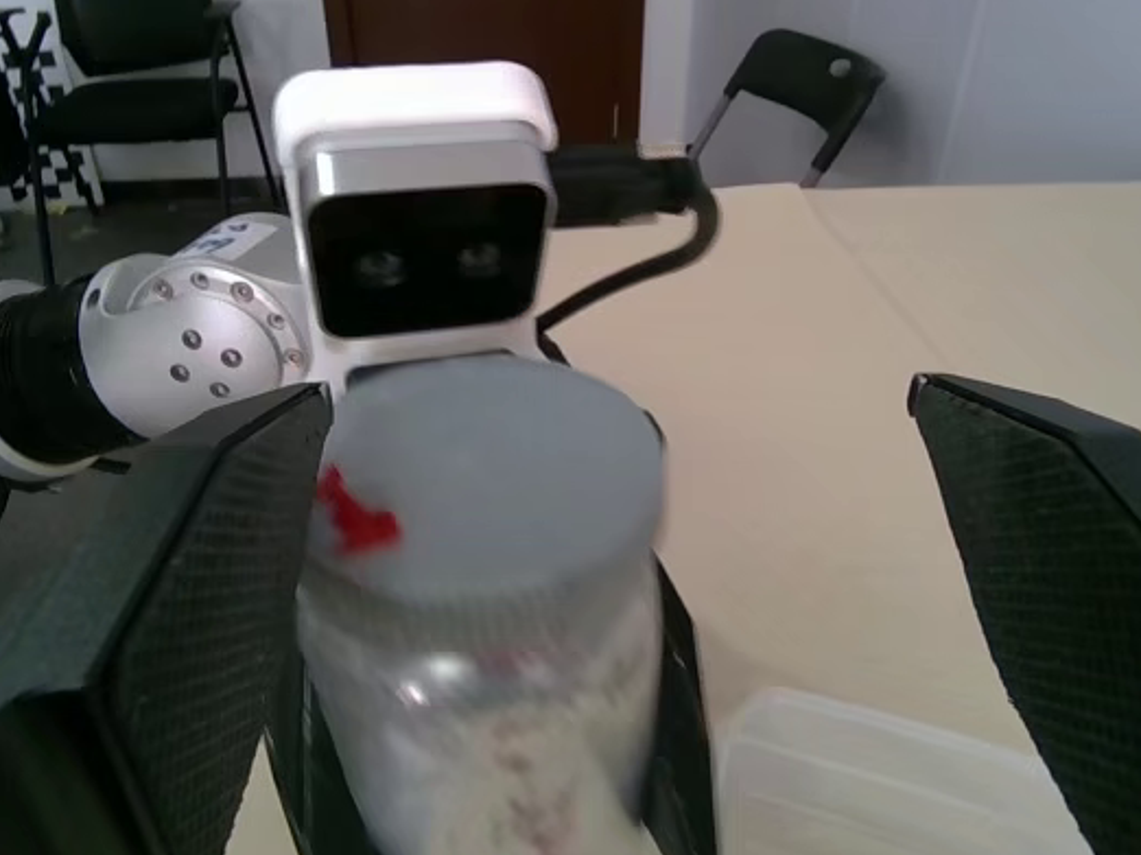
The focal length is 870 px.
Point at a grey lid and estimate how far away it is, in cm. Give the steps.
Position in the image: (514, 469)
Opposite edges: (349, 489), (661, 466)
Size in the image = sqrt((661 - 349)^2 + (489 - 466)^2) = 313 px
Physical size ≈ 3.7 cm
Distance = focal length * physical size / size in the image = 870 * 3.7 / 313 = 10.3 cm
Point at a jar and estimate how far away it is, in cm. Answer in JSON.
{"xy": [479, 648], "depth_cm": 8.6}
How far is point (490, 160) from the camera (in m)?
0.135
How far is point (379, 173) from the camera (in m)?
0.128
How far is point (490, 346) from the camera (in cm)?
16.0
